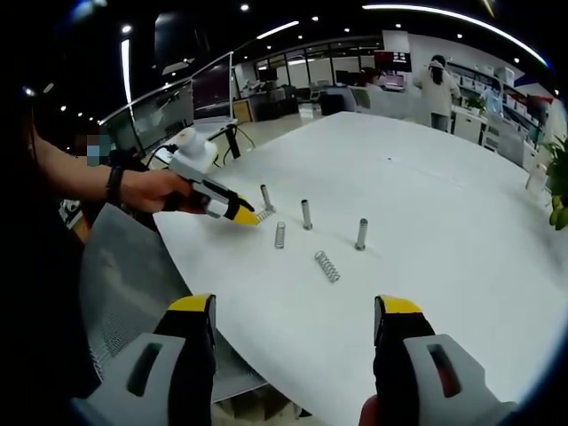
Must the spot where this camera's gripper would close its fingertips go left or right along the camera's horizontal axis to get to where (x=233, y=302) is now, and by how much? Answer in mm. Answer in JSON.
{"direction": "left", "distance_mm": 88}

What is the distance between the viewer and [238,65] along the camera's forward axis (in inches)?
172.14

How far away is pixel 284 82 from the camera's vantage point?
4648 mm

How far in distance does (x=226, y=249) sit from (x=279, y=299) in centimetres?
14.4

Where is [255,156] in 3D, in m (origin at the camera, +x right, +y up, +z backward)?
(-0.130, 0.218, -0.649)

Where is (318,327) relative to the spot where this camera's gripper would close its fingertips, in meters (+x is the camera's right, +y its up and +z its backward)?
(0.030, -0.077, -0.078)

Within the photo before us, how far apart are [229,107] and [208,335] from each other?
60.5 centimetres

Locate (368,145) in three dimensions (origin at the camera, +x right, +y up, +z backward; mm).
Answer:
(272, 252, -586)

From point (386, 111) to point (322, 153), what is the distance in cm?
88.6

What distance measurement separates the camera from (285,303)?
237 millimetres

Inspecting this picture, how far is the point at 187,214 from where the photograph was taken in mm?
443

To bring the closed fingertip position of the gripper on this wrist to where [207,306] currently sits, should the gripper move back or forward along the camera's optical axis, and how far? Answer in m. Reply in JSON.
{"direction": "back", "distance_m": 0.052}

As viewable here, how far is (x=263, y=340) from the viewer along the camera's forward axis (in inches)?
7.87

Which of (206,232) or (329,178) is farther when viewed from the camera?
(329,178)

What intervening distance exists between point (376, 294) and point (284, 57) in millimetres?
6420

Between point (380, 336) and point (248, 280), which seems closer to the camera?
point (380, 336)

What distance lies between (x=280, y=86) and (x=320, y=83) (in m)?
1.202

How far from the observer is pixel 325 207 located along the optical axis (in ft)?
1.226

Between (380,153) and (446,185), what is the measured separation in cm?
23.6

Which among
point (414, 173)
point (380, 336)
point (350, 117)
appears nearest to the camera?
point (380, 336)

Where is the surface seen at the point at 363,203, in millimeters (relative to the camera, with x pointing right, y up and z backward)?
(147, 27, -363)

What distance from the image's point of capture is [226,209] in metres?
0.303

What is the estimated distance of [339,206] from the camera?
36.9 cm

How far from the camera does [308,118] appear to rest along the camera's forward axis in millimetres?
4037

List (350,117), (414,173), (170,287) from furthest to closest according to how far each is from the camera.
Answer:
(350,117) → (414,173) → (170,287)

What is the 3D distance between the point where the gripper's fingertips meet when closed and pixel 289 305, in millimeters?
122

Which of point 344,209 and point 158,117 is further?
point 158,117
